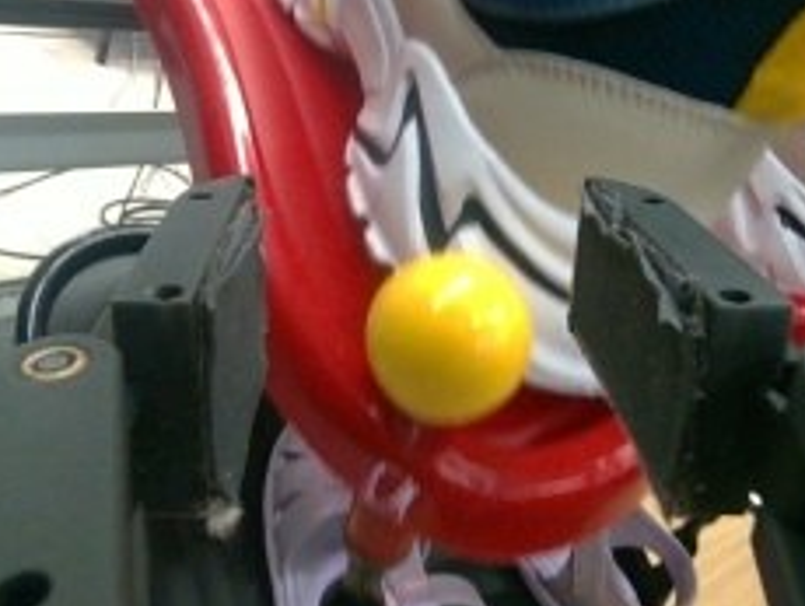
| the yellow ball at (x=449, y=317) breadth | 3 centimeters |
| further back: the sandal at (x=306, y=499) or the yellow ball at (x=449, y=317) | The sandal |
